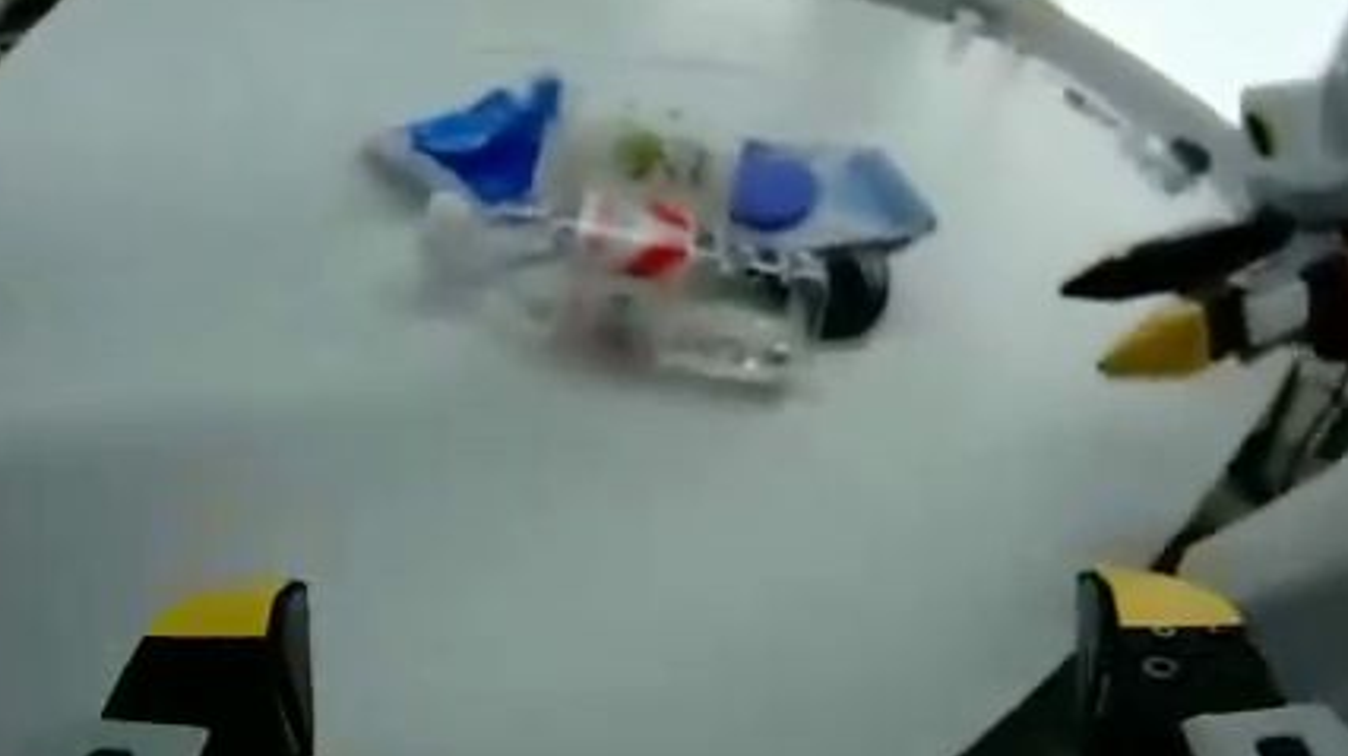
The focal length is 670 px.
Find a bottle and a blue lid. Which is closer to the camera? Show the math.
Bottle: pixel (618, 279), depth ≈ 26.7 cm
Blue lid: pixel (773, 185), depth ≈ 38.2 cm
Compare the depths: 26.7 < 38.2
Closer to the camera: bottle
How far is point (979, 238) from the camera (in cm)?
51.1
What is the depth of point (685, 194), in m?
0.298
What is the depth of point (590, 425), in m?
0.260
